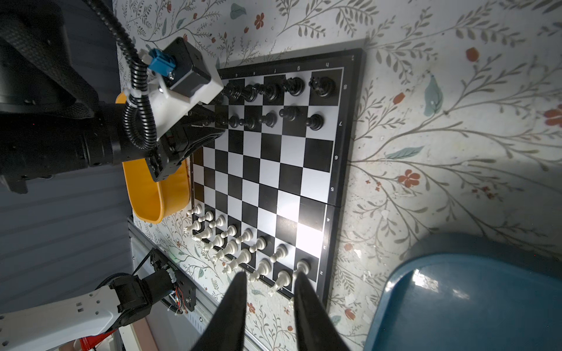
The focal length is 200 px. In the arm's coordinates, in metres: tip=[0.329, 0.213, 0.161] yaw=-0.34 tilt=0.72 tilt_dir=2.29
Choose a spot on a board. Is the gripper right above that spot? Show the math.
Board: at (268, 176)
Going straight down, the gripper lands at: (353, 204)
Gap right in the image ~ -0.103 m
Gap up in the image ~ 0.022 m
Image right, in the arm's axes = (cos(yaw), sin(yaw)) = (cos(-0.34), sin(-0.34)) = (0.943, -0.333)
Image up, in the arm's axes = (-sin(yaw), cos(yaw)) = (0.333, 0.943)
Move = gap right * image right + gap up * image up = -0.103 * (0.943, -0.333) + 0.022 * (0.333, 0.943) = (-0.090, 0.055) m
Goal = tip + move = (0.329, 0.213) + (-0.090, 0.055) = (0.239, 0.268) m
Length of the move = sqrt((-0.090)**2 + 0.055**2) = 0.105 m
Lined up (within 0.02 m)? 0.105 >= 0.02, so no
